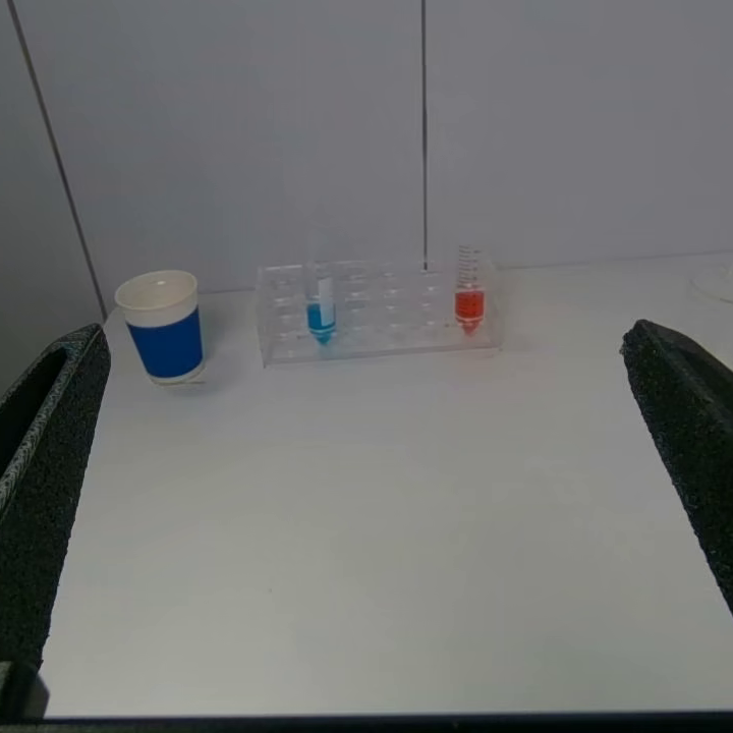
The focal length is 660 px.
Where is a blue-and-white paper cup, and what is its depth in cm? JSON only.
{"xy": [164, 325], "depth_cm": 60.1}
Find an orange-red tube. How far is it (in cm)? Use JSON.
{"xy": [468, 296], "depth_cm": 65.5}
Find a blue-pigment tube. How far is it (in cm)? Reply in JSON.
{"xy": [322, 313], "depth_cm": 64.0}
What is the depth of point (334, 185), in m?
0.745
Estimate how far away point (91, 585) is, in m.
0.451
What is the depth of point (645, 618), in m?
0.391
